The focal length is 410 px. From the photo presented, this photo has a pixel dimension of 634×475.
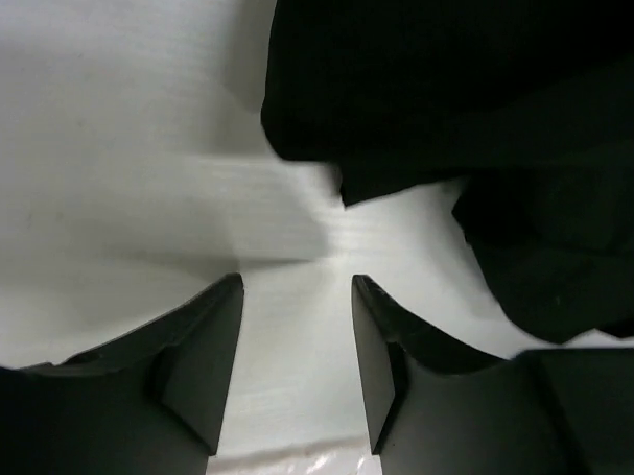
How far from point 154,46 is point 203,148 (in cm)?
3.0

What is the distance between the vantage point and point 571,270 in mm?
147

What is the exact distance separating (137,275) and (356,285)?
0.239ft

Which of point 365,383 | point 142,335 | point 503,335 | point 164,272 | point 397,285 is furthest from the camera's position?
point 503,335

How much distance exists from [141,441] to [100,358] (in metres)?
0.02

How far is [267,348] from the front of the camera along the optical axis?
170 millimetres

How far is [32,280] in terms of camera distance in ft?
0.41

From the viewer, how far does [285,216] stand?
0.15 metres

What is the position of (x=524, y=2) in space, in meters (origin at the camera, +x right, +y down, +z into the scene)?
(0.058, -0.066, 0.113)

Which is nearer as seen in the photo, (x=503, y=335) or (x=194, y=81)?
(x=194, y=81)

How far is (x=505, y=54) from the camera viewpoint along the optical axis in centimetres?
11.8

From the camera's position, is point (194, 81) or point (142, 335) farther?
point (194, 81)

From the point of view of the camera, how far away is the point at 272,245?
0.15 meters

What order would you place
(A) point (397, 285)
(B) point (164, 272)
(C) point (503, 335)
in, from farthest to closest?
(C) point (503, 335), (A) point (397, 285), (B) point (164, 272)

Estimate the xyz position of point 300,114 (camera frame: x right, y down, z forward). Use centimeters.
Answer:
(-0.5, -3.4, 11.4)

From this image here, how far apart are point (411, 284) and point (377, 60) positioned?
10.4cm

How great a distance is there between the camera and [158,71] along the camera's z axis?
112 millimetres

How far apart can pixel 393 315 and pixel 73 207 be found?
0.10 meters

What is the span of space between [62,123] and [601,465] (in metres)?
0.13

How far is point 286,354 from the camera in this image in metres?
0.17

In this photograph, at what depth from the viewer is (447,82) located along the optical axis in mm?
118

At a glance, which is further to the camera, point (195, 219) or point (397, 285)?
point (397, 285)

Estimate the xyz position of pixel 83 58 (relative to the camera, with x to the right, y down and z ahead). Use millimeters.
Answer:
(-60, -46, 105)
